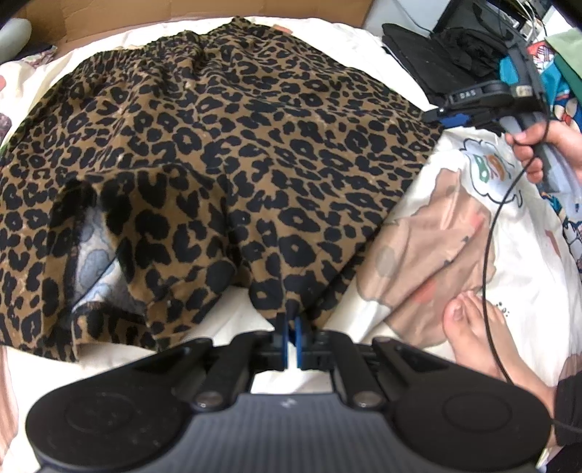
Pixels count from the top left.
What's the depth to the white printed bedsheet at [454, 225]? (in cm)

Around 24.6 cm.

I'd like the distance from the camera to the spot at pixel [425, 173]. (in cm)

About 26.7 cm from the camera.

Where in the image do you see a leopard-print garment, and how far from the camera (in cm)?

[226, 153], 20.5 cm

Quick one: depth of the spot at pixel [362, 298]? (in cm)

19.8 cm, roughly.

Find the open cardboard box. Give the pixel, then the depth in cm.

I can't tell, because I don't see any open cardboard box.

